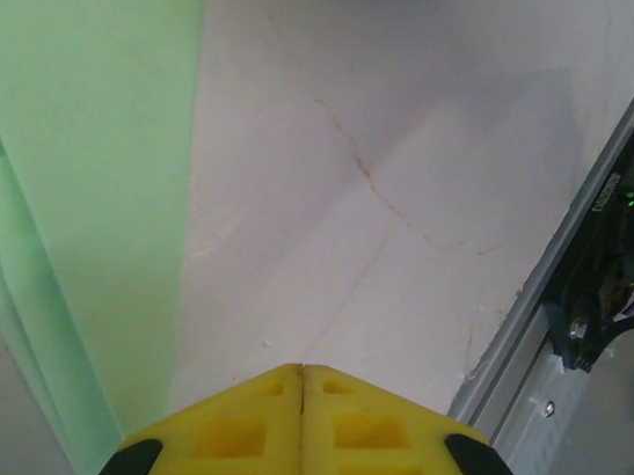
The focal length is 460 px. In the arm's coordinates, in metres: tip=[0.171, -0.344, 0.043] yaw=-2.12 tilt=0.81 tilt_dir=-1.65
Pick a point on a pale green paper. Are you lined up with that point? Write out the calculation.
Pale green paper: pixel (78, 34)
Spot straight below the gripper: (227, 350)
Gap right in the picture ≈ -0.032 m
Gap up in the picture ≈ 0.070 m
Picture right, in the arm's axes = (cos(yaw), sin(yaw)) = (cos(-2.12), sin(-2.12)) = (-0.522, -0.853)
Picture up, in the arm's axes = (-sin(yaw), cos(yaw)) = (0.853, -0.522)
Move = gap right × picture right + gap up × picture up = -0.032 × (-0.522, -0.853) + 0.070 × (0.853, -0.522) = (0.076, -0.009) m
New position = tip + move = (0.171, -0.344) + (0.076, -0.009) = (0.247, -0.353) m
Distance to move = √(0.076² + (-0.009)²) = 0.077 m
Lined up (within 0.02 m)? 0.077 ≥ 0.02, so no
